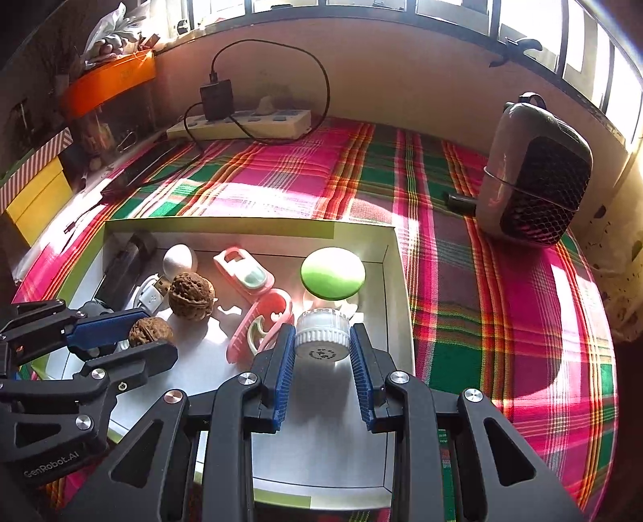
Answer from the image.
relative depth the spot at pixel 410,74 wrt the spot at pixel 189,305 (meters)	0.16
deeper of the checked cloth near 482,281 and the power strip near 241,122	power strip
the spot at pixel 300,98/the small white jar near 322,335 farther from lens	spot at pixel 300,98
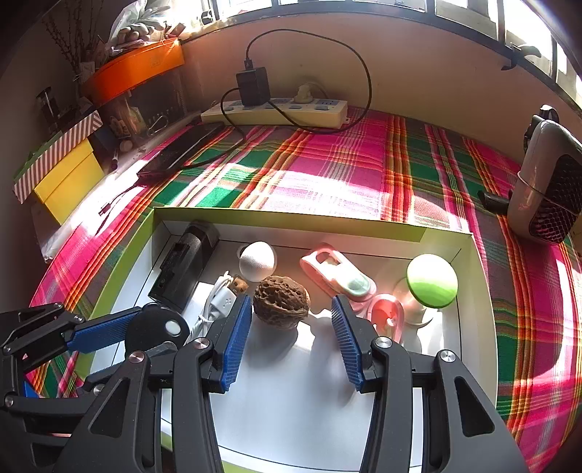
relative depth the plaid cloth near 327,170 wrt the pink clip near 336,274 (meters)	0.10
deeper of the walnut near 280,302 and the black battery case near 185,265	black battery case
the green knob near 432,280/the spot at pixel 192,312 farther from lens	spot at pixel 192,312
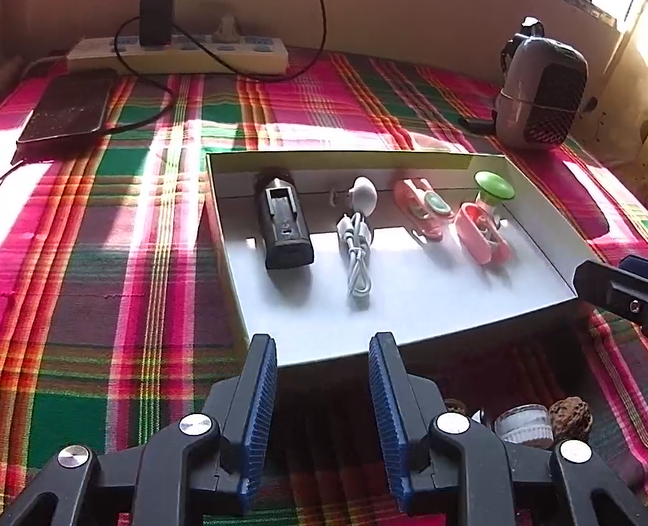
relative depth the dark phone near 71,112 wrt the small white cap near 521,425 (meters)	0.13
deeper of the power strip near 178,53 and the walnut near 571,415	power strip
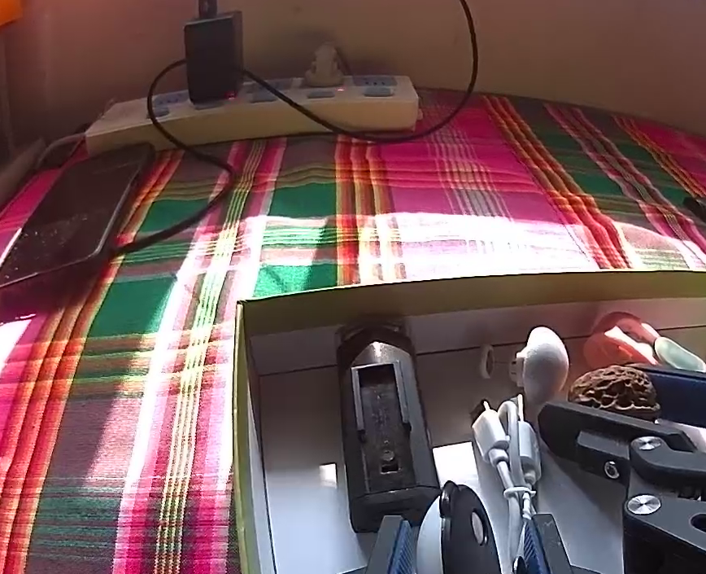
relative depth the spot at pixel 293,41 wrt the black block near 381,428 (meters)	0.30
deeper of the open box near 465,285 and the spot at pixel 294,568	open box near 465,285
